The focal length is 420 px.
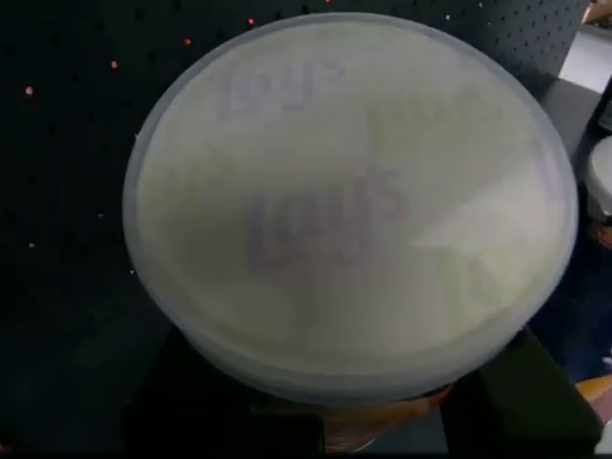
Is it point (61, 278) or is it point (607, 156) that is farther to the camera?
point (61, 278)

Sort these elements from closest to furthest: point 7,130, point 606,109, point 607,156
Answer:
point 607,156 → point 7,130 → point 606,109

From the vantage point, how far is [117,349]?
35.1 cm

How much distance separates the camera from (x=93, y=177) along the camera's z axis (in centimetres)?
31.7

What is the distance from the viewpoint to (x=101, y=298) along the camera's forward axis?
36.6cm

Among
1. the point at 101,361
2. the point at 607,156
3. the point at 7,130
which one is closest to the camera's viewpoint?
the point at 607,156

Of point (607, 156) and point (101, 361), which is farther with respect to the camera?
point (101, 361)

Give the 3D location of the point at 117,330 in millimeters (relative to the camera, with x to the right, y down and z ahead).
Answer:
(-167, 90, 362)

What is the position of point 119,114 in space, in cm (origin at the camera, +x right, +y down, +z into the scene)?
(-13.8, -8.5, 30.4)

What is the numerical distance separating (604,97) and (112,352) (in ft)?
2.03

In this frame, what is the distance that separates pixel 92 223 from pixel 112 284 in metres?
0.07

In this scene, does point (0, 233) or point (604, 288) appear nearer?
point (604, 288)

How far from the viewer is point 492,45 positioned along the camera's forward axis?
0.52 m

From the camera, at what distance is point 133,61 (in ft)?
0.96

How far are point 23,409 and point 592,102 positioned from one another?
2.477 ft

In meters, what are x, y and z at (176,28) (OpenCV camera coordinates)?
(-0.093, -0.145, 0.298)

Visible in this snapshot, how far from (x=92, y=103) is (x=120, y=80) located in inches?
1.00

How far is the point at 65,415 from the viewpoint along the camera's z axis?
314 millimetres

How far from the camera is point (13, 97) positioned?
26.1cm

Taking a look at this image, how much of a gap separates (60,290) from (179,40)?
0.23 metres

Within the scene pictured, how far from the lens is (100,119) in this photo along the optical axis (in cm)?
29.9

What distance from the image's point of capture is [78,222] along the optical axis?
0.33 m

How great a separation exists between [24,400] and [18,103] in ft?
0.74
